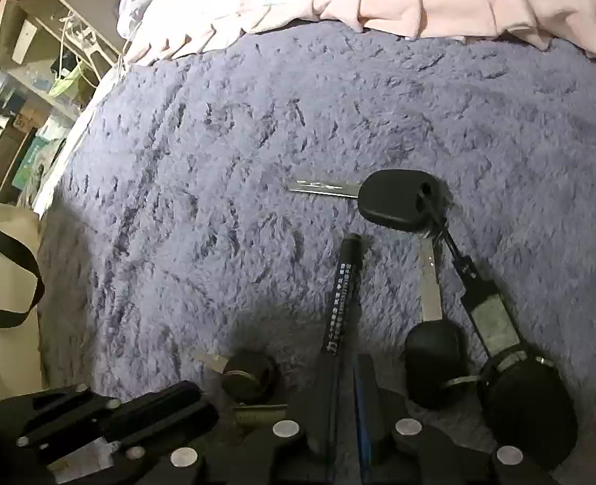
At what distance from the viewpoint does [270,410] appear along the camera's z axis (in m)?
0.130

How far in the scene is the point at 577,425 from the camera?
7.9cm

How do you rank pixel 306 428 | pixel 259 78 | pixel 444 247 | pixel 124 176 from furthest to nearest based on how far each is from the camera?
pixel 124 176, pixel 259 78, pixel 444 247, pixel 306 428

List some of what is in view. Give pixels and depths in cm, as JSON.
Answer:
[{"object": "black pen", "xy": [344, 293], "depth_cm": 14.3}, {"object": "purple fluffy blanket", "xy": [535, 149], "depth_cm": 12.9}, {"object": "black car key", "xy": [395, 200], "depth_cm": 14.6}, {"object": "brass padlock", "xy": [248, 375], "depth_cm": 14.0}]

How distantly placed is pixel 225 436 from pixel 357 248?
0.380 feet

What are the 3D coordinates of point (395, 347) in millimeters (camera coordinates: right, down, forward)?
(41, 44, 129)

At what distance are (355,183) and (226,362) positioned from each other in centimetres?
11.3

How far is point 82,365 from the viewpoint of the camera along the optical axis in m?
0.221

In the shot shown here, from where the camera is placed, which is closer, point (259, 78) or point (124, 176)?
point (259, 78)

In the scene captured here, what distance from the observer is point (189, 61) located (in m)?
0.326

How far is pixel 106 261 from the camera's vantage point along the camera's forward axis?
0.243 metres

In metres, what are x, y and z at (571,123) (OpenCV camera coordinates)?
(0.142, -0.071, 0.123)

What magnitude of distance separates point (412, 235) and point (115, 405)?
0.525ft

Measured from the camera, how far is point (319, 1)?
230 millimetres

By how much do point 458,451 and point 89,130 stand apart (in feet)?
1.692

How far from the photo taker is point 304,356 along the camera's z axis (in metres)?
0.144

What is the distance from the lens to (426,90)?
0.560 feet
